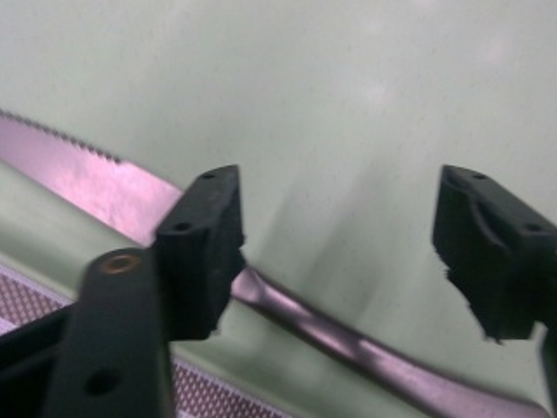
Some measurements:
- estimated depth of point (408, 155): 134 mm
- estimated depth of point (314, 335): 124 mm
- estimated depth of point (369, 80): 137 mm
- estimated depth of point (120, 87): 135 mm
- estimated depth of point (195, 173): 131 mm
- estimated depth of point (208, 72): 137 mm
